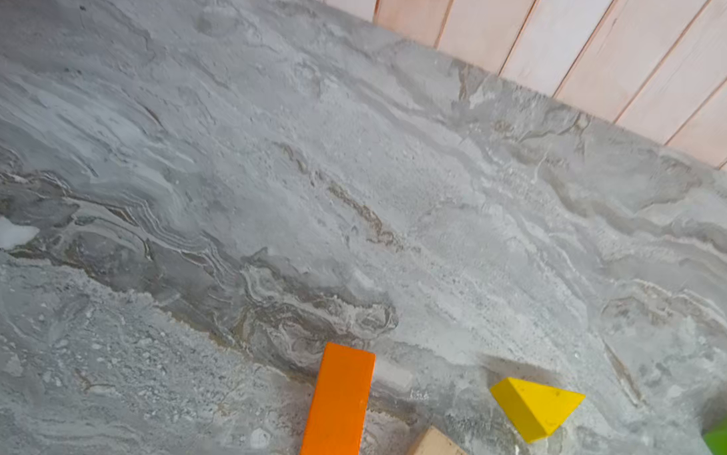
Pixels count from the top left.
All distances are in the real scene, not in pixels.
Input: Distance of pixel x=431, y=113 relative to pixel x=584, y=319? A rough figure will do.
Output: ~0.22 m
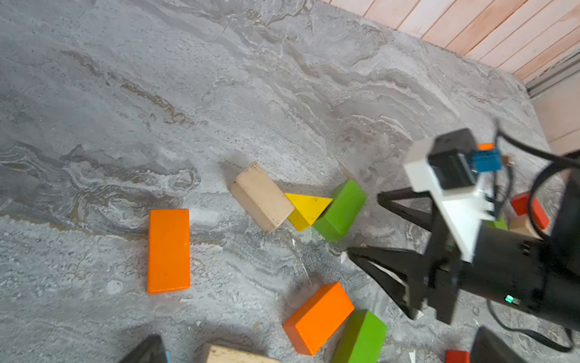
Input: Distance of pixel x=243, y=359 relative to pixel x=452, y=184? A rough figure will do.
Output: ~0.20 m
